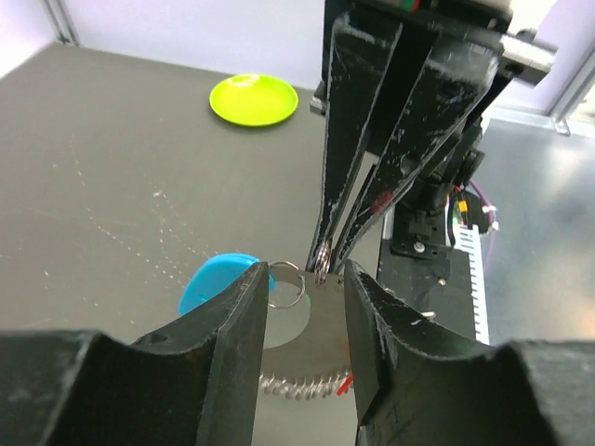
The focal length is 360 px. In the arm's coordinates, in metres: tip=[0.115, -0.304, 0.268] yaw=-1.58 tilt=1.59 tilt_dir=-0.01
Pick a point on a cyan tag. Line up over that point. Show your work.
Cyan tag: pixel (216, 280)
Spot straight below the gripper: (293, 419)
Error right in the image ≈ -0.045 m
Error up in the image ≈ 0.021 m
Image right, in the arm's axes = (cos(yaw), sin(yaw)) = (cos(-1.58), sin(-1.58)) = (-0.009, -1.000)
Image up, in the arm's axes = (-sin(yaw), cos(yaw)) = (1.000, -0.009)
Move = error right × image right + error up × image up = -0.045 × (-0.009, -1.000) + 0.021 × (1.000, -0.009) = (0.021, 0.045) m
Target = tip + move = (0.115, -0.304) + (0.021, 0.045) = (0.136, -0.259) m
Length of the move = √(0.021² + 0.045²) = 0.050 m
Lined up to begin with (within 0.02 m)? 0.050 ≥ 0.02, so no
